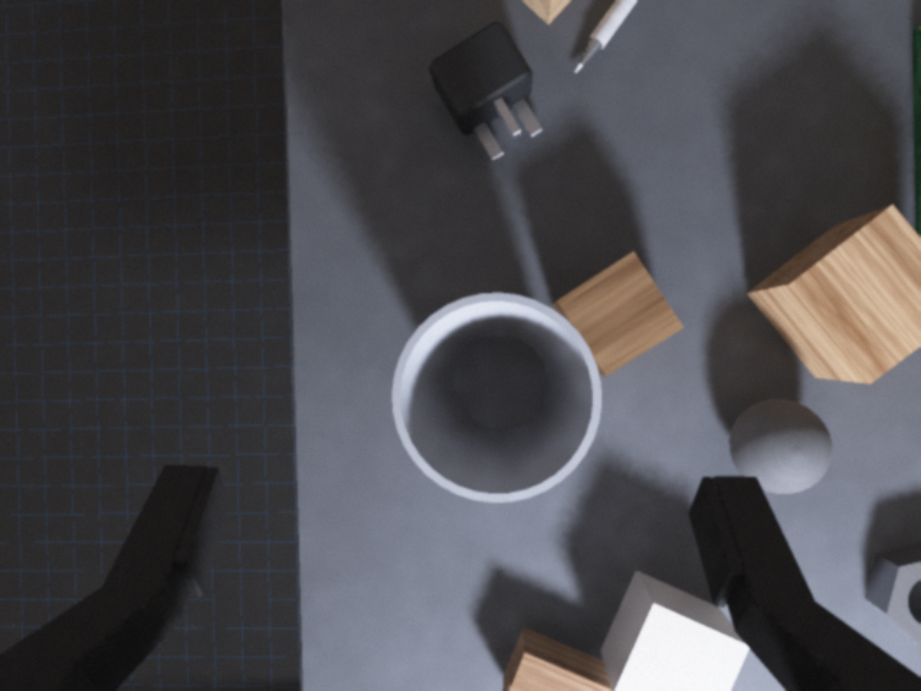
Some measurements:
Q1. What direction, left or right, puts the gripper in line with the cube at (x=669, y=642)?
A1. Right.

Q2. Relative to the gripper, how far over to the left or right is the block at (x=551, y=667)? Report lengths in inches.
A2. Right 1.6 in.

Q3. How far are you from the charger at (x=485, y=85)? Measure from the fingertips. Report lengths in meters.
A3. 0.228 m.

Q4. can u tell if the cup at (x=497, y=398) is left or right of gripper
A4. Right.

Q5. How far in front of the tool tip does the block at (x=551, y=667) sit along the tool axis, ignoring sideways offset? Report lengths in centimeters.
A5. 5.6 cm.

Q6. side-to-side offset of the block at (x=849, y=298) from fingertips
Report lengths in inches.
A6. Right 6.2 in.

